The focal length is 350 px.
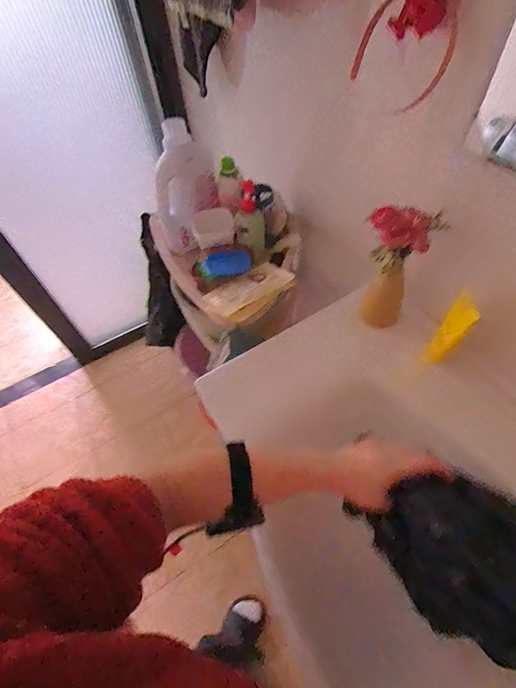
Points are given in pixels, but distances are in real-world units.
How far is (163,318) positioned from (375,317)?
689 millimetres

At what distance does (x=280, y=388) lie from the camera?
64.8 cm

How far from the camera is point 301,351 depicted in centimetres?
65.1

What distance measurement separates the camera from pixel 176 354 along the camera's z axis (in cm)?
119.0

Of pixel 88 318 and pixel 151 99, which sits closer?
pixel 151 99

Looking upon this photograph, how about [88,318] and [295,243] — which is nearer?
[295,243]

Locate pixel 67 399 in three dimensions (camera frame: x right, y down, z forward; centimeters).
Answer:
(-82.2, 23.8, 149.9)

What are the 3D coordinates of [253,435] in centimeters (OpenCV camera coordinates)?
(-0.9, 16.9, 64.0)

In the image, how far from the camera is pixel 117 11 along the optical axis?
903mm

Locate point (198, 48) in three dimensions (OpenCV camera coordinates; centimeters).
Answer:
(-12.9, -63.9, 75.1)

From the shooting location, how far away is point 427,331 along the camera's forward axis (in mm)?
625

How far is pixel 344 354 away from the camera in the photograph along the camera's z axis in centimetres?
65.1

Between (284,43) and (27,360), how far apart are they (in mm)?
1652

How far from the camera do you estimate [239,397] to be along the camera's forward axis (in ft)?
2.100

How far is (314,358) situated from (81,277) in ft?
3.164

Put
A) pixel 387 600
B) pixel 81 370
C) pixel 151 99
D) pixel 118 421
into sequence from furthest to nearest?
pixel 81 370, pixel 118 421, pixel 151 99, pixel 387 600

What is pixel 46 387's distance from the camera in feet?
5.043

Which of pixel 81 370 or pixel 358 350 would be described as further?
pixel 81 370

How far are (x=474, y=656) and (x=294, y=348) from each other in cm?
51.8

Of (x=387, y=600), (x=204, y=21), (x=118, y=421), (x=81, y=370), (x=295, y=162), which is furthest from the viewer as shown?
(x=81, y=370)

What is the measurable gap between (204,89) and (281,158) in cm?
24.8

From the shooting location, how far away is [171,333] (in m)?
1.141

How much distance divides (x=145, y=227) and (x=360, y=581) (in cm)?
90.0
